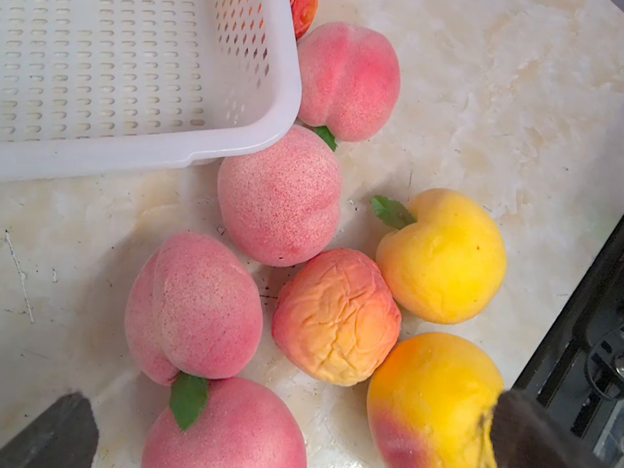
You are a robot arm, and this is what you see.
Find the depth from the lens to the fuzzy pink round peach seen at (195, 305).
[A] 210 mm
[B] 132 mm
A
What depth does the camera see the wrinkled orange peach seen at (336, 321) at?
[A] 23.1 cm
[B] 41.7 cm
A
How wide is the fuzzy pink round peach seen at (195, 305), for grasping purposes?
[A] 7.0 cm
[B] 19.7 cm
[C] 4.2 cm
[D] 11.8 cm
A
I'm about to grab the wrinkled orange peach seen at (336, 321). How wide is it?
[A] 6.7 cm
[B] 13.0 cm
A
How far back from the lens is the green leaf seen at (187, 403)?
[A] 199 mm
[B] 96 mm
A
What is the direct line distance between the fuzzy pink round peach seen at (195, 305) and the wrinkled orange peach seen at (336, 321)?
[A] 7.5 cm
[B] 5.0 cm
A
